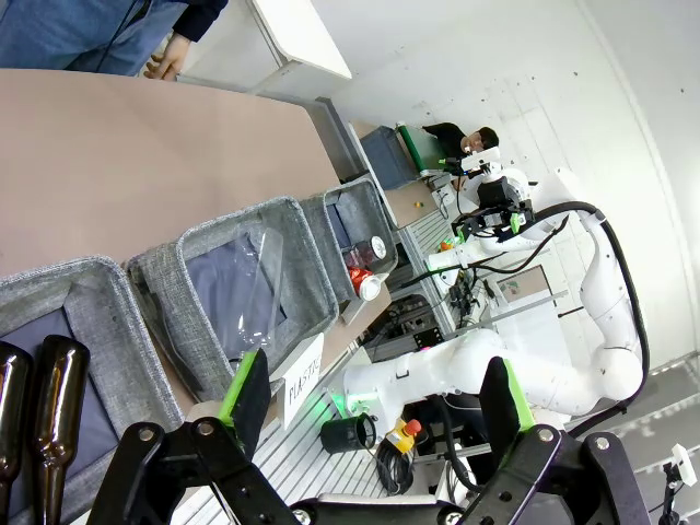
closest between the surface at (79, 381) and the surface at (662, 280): the surface at (79, 381)
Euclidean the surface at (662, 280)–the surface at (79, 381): 402 cm
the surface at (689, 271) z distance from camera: 265 cm
